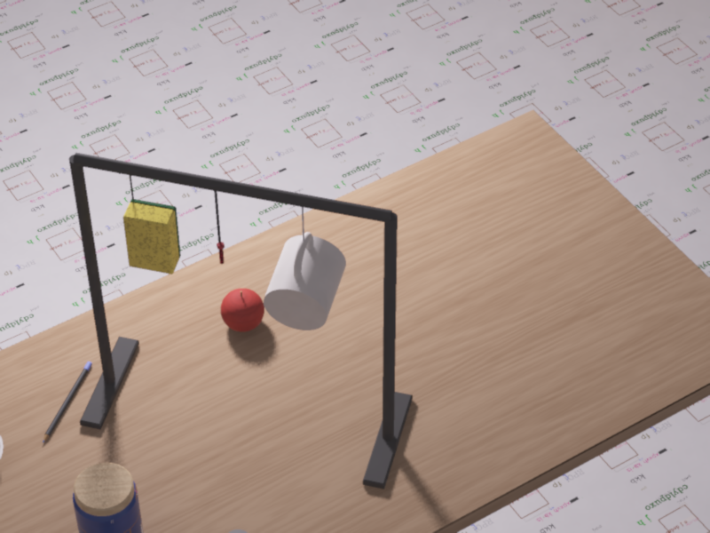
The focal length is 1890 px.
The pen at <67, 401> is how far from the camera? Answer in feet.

about 8.6 ft

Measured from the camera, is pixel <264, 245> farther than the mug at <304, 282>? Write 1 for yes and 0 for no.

1

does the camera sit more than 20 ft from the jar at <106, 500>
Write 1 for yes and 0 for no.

0

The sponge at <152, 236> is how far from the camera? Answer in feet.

about 7.7 ft

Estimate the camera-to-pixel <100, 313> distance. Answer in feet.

about 8.3 ft

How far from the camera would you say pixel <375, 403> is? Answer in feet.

about 8.6 ft

